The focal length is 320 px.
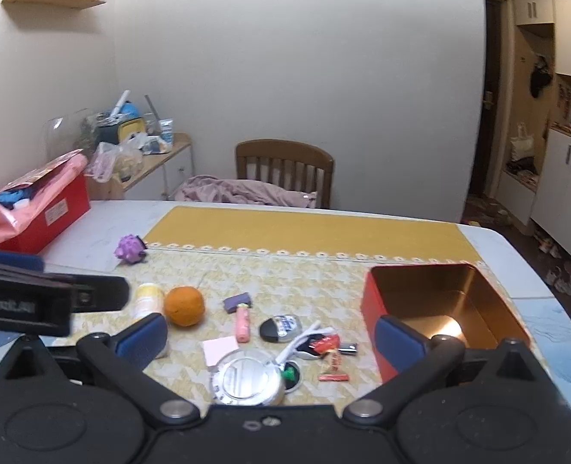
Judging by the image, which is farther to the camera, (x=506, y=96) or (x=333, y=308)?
(x=506, y=96)

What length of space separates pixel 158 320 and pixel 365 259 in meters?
0.480

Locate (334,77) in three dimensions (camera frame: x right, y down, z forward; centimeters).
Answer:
(20.3, -62.5, 117.5)

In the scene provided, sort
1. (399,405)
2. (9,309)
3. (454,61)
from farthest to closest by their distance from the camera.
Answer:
1. (454,61)
2. (9,309)
3. (399,405)

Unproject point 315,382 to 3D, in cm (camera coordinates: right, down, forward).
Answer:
(3.4, 16.8, 32.9)

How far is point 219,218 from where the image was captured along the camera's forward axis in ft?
2.240

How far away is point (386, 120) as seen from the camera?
4.075 feet

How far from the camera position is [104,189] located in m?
0.782

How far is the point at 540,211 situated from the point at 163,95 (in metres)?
2.775

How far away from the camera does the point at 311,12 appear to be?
1.054 meters

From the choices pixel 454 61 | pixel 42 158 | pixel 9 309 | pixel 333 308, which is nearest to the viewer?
pixel 9 309

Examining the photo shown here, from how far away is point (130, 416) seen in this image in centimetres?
4.8

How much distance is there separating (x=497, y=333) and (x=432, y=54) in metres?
1.184

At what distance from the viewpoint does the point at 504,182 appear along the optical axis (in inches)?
100.51

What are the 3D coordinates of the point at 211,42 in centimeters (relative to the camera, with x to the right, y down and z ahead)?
(-29.6, -78.5, 112.8)

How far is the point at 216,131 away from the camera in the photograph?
131.3cm

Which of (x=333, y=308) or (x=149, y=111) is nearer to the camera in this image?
(x=333, y=308)

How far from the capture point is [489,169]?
2742 mm

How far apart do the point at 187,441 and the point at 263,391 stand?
26.4 centimetres

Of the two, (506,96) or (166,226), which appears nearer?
(166,226)

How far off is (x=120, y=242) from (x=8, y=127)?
22.55 inches

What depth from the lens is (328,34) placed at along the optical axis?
1.092 meters

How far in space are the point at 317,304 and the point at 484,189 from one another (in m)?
3.189
